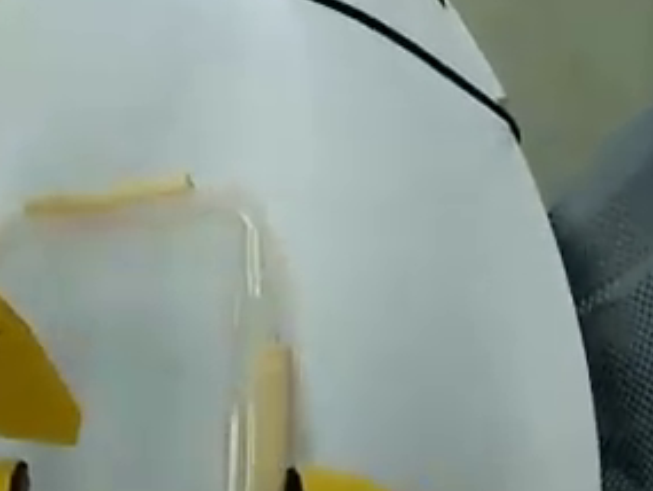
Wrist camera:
From this vantage point, how far off is the white table at [374, 212]?
[A] 229 millimetres [B] 29 millimetres [C] 58 millimetres [D] 116 millimetres
-> A
Depth reading at point [420, 306]?
[A] 439 millimetres [B] 204 millimetres [C] 95 millimetres [D] 943 millimetres
-> B
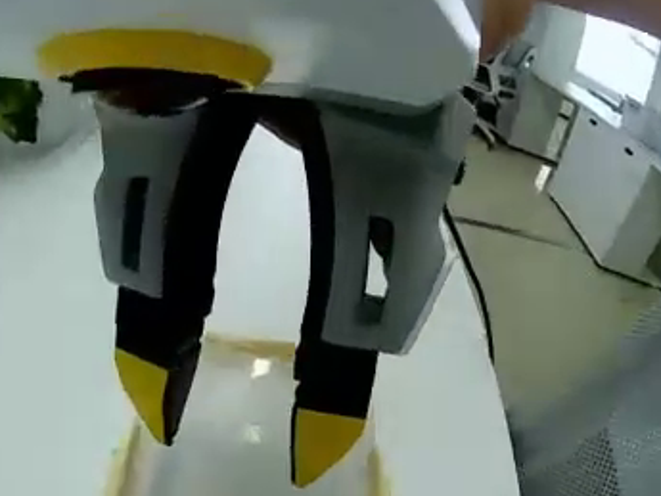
From this vantage point, how far off is point [497, 318]?
[A] 3254 millimetres [B] 751 millimetres [C] 1564 millimetres [D] 6771 millimetres
-> C
Depth reading at point [522, 276]?
[A] 868 millimetres [B] 1830 millimetres [C] 3858 millimetres
-> B
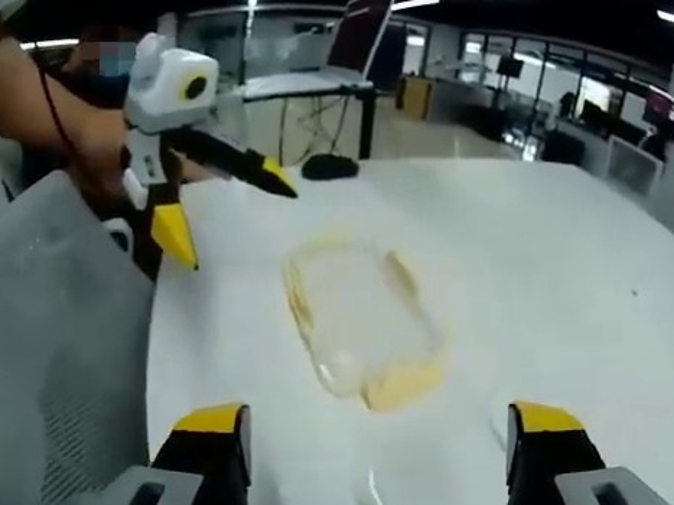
From this vantage point, how far off is the laptop at [364, 31]?
[A] 286 millimetres [B] 147 millimetres [C] 556 millimetres
-> C
Depth reading at the container at [358, 319]?
[A] 267 millimetres [B] 460 millimetres
-> A
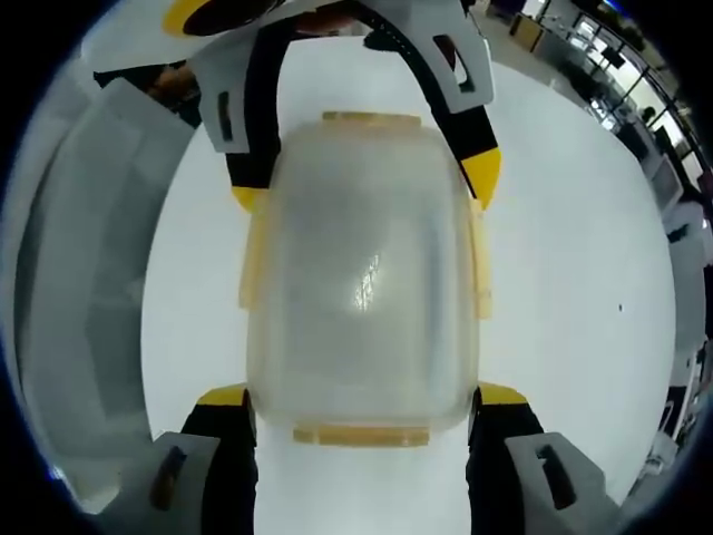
From this vantage point, how far off is the container at [363, 280]?
[A] 87 millimetres [B] 146 millimetres
-> B
Depth reading at point [506, 164]?
[A] 99 millimetres [B] 47 millimetres [C] 206 millimetres
-> C
